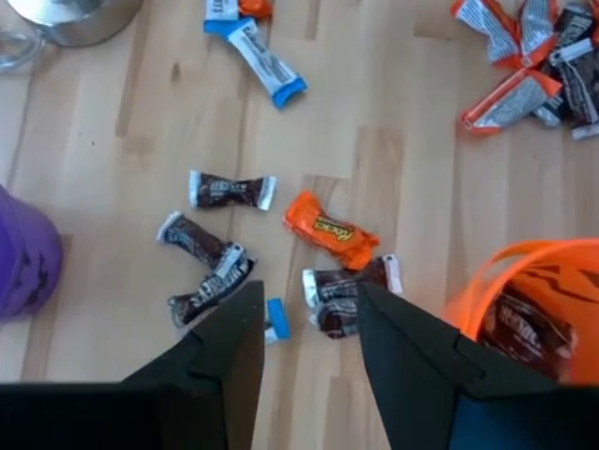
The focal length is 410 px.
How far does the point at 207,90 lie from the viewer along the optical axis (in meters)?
0.37

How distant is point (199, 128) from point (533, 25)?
29.9 cm

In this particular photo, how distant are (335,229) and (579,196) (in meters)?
0.21

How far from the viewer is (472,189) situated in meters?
0.35

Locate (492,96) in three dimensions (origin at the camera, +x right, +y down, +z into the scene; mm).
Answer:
(162, -108, 350)

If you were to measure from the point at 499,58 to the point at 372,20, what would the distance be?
11.8 centimetres

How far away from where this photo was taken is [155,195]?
35.5cm

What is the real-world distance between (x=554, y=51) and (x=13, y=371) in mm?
537

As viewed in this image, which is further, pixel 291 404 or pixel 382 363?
pixel 291 404

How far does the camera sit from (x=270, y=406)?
0.33 meters

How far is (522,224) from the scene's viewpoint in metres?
0.35

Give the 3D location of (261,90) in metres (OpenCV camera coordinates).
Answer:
(-0.036, -0.123, 0.370)

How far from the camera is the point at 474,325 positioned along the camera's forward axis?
224 mm

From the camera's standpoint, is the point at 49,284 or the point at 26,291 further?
the point at 49,284

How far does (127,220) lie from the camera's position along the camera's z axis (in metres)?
0.35

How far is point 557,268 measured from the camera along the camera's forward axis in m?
0.29

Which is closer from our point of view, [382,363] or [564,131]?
[382,363]

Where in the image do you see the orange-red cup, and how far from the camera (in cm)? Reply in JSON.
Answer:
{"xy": [553, 300], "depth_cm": 32.3}
